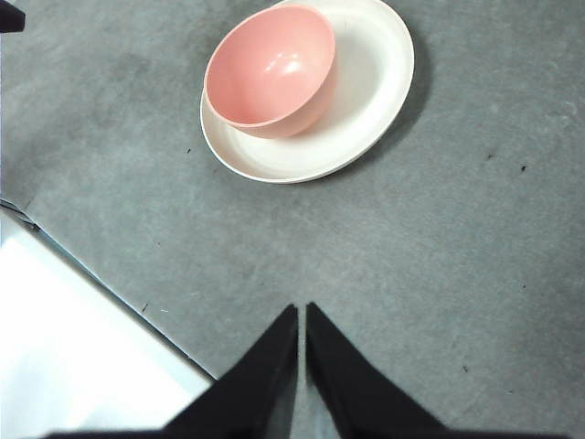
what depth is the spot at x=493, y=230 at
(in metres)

0.289 m

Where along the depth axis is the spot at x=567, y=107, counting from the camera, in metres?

0.300 m

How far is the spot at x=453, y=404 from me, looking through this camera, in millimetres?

264 mm

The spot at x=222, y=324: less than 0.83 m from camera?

yep

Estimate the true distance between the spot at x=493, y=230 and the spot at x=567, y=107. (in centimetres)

10.8 cm

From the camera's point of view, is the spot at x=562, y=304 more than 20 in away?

nope

